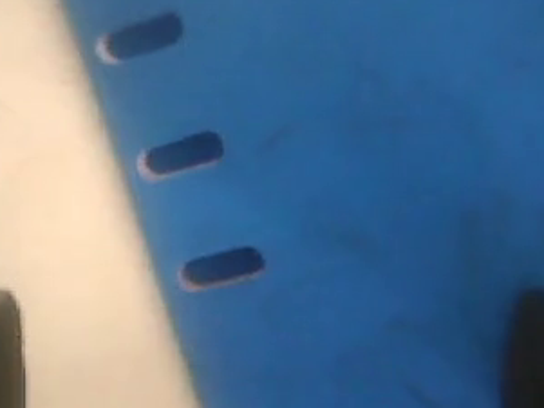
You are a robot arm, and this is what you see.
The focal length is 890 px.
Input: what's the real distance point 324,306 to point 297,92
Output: Approximately 3.4 centimetres
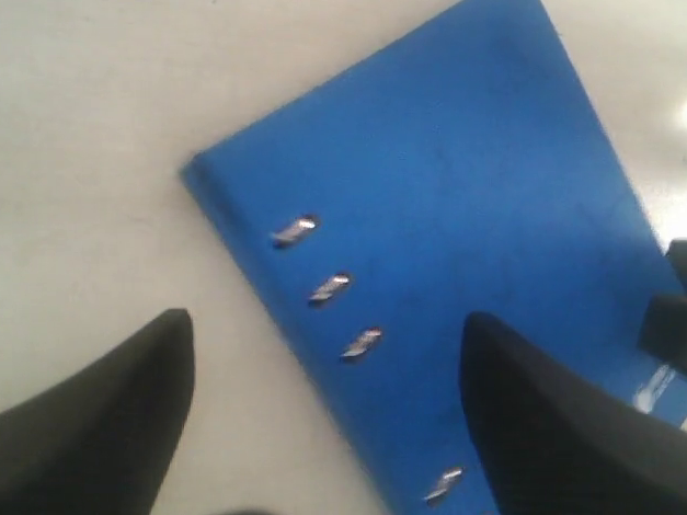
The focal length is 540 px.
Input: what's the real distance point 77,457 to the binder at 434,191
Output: Approximately 13.8 centimetres
